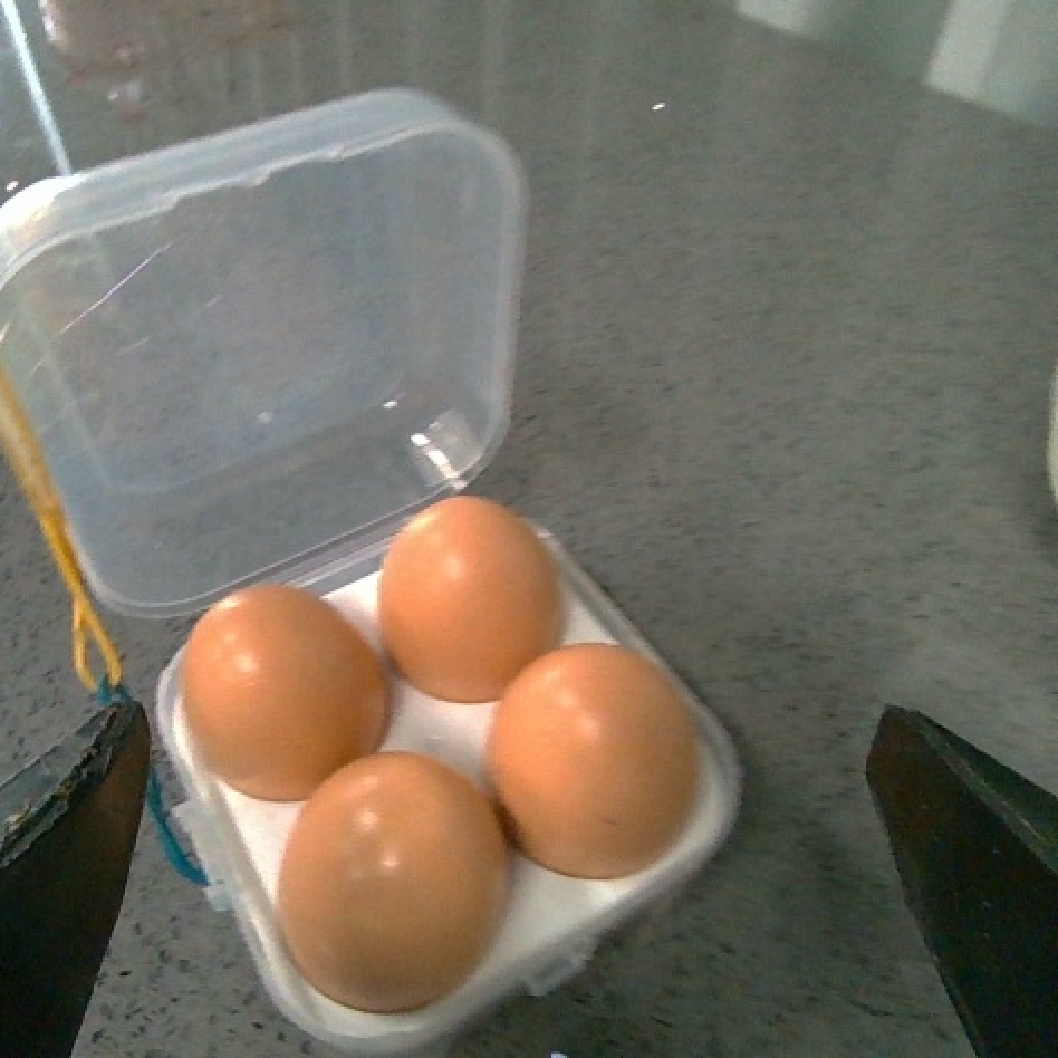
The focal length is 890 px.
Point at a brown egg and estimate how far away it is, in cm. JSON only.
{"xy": [389, 876], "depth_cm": 14.7}
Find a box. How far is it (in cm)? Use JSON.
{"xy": [701, 813], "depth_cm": 17.4}
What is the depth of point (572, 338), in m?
0.344
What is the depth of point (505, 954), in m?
0.160
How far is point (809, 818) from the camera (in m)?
0.209
